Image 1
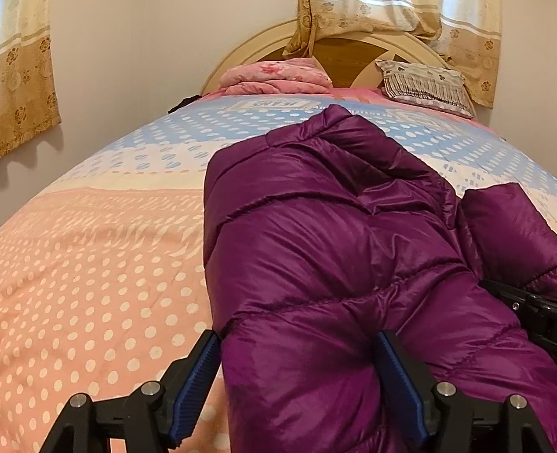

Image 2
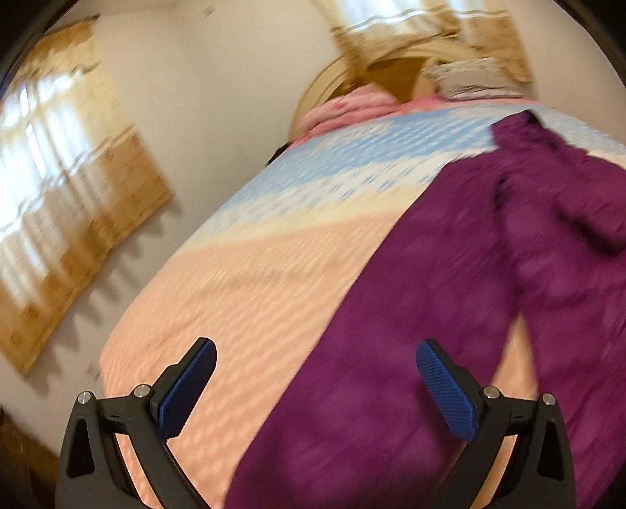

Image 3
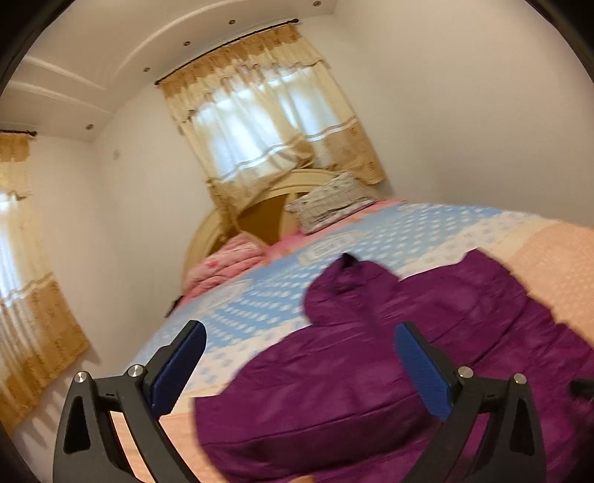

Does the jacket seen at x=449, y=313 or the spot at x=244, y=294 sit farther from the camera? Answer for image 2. spot at x=244, y=294
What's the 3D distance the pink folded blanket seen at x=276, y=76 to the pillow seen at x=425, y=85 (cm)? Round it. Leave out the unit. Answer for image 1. 84
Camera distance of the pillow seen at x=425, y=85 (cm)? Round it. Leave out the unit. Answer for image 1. 124
